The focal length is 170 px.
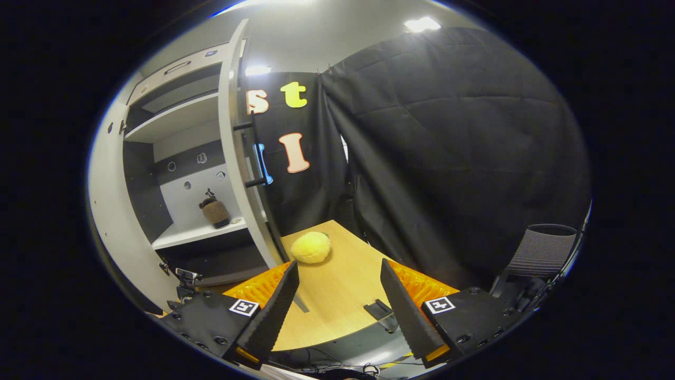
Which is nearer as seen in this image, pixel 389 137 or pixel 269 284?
pixel 269 284

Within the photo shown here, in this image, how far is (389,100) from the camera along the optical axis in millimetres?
736

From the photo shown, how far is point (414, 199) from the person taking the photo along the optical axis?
834mm

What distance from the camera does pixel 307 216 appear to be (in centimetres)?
122.2

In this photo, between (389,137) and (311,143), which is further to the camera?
(311,143)

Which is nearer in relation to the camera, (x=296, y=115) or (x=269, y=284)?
(x=269, y=284)

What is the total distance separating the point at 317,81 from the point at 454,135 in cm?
118.3

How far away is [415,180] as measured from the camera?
31.38 inches

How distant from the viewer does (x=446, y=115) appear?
21.13 inches

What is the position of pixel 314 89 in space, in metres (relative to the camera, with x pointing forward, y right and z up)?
(1.124, -0.193, 0.963)

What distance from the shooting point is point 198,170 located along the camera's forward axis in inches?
21.39

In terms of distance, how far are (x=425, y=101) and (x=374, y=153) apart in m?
0.475

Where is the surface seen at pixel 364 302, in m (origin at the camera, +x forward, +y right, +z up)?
(0.443, 0.085, -0.406)

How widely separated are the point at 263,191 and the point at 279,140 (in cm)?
75.7

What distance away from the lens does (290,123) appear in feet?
3.537

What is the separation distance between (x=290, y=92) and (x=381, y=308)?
1509 millimetres

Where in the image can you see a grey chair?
(543, 243)

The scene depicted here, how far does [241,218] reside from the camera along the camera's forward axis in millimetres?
469
